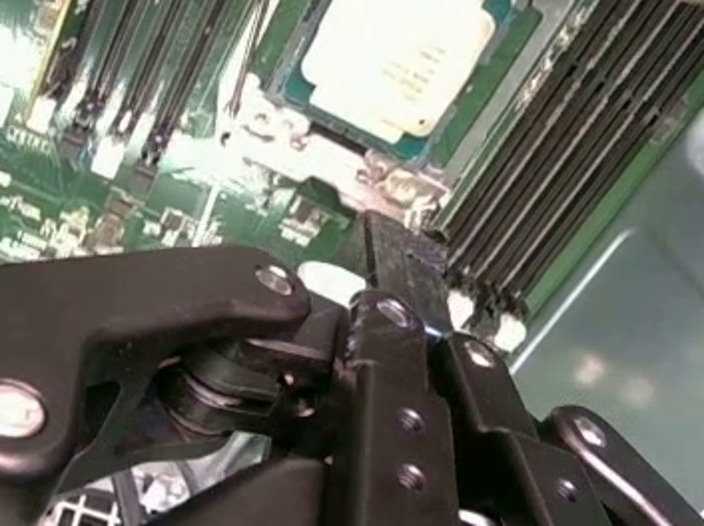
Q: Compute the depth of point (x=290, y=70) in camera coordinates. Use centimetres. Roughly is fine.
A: Around 22 cm
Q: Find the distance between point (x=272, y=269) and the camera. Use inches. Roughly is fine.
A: Around 5 in
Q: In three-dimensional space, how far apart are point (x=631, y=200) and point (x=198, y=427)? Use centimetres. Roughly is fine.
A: Around 19 cm
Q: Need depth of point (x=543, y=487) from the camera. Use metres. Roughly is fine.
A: Around 0.09 m
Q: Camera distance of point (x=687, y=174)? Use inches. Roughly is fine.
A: Around 9 in
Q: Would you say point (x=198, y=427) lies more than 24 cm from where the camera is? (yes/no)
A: No
